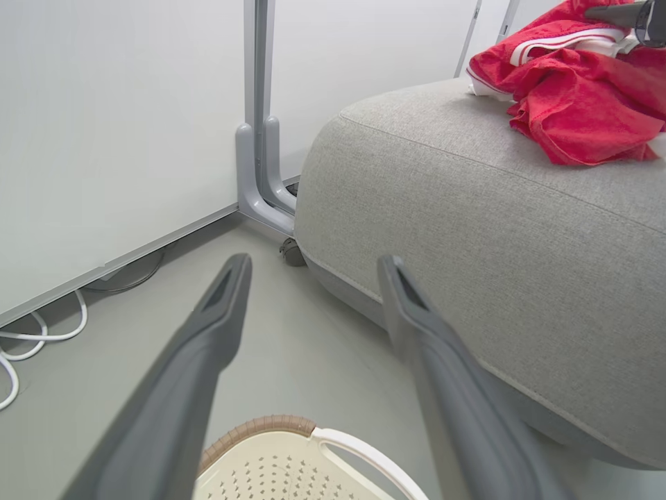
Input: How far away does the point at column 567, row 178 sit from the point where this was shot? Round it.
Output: The camera is 32 cm from the point at column 567, row 178.
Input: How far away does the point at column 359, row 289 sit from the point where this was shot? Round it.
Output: The camera is 49 cm from the point at column 359, row 289.
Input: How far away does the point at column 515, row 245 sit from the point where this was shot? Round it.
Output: The camera is 33 cm from the point at column 515, row 245.
